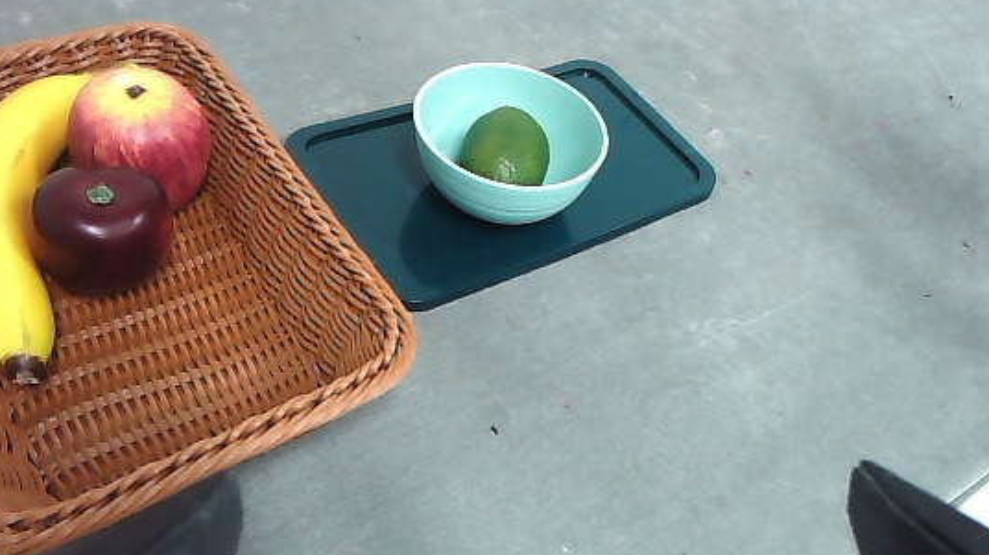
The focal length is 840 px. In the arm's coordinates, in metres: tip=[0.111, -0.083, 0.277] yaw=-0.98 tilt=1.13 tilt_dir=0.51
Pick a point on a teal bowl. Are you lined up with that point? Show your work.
Teal bowl: at (458, 94)
Spot straight below the gripper: below the image
Offset right in the image ≈ -0.024 m
Offset up in the image ≈ 0.394 m
Image right, in the arm's axes = (cos(yaw), sin(yaw)) = (cos(-0.98), sin(-0.98)) = (0.557, -0.830)
Image up, in the arm's axes = (-sin(yaw), cos(yaw)) = (0.830, 0.557)
Move = offset right * image right + offset up * image up = -0.024 * (0.557, -0.830) + 0.394 * (0.830, 0.557) = (0.314, 0.239) m
Goal = tip + move = (0.111, -0.083) + (0.314, 0.239) = (0.425, 0.156) m
Distance to move = sqrt(0.314^2 + 0.239^2) = 0.395 m
Lined up (within 0.02 m)? 0.395 >= 0.02, so no
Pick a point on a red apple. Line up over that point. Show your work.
Red apple: at (135, 120)
Spot straight below the gripper: below the image
Offset right in the image ≈ -0.180 m
Offset up in the image ≈ 0.288 m
Image right, in the arm's axes = (cos(yaw), sin(yaw)) = (cos(-0.98), sin(-0.98)) = (0.557, -0.830)
Image up, in the arm's axes = (-sin(yaw), cos(yaw)) = (0.830, 0.557)
Move = offset right * image right + offset up * image up = -0.180 * (0.557, -0.830) + 0.288 * (0.830, 0.557) = (0.139, 0.310) m
Goal = tip + move = (0.111, -0.083) + (0.139, 0.310) = (0.250, 0.227) m
Distance to move = sqrt(0.139^2 + 0.310^2) = 0.340 m
Lined up already (within 0.02 m)? 0.340 >= 0.02, so no
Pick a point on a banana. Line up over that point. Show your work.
Banana: at (15, 141)
Spot straight below the gripper: below the image
Offset right in the image ≈ -0.240 m
Offset up in the image ≈ 0.285 m
Image right, in the arm's axes = (cos(yaw), sin(yaw)) = (cos(-0.98), sin(-0.98)) = (0.557, -0.830)
Image up, in the arm's axes = (-sin(yaw), cos(yaw)) = (0.830, 0.557)
Move = offset right * image right + offset up * image up = -0.240 * (0.557, -0.830) + 0.285 * (0.830, 0.557) = (0.103, 0.358) m
Goal = tip + move = (0.111, -0.083) + (0.103, 0.358) = (0.214, 0.275) m
Distance to move = sqrt(0.103^2 + 0.358^2) = 0.373 m
Lined up already (within 0.02 m)? 0.373 >= 0.02, so no
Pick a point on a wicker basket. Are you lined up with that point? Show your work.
Wicker basket: at (270, 329)
Spot straight below the gripper: below the image
Offset right in the image ≈ -0.105 m
Offset up in the image ≈ 0.222 m
Image right, in the arm's axes = (cos(yaw), sin(yaw)) = (cos(-0.98), sin(-0.98)) = (0.557, -0.830)
Image up, in the arm's axes = (-sin(yaw), cos(yaw)) = (0.830, 0.557)
Move = offset right * image right + offset up * image up = -0.105 * (0.557, -0.830) + 0.222 * (0.830, 0.557) = (0.126, 0.211) m
Goal = tip + move = (0.111, -0.083) + (0.126, 0.211) = (0.237, 0.128) m
Distance to move = sqrt(0.126^2 + 0.211^2) = 0.246 m
Lined up (within 0.02 m)? 0.246 >= 0.02, so no
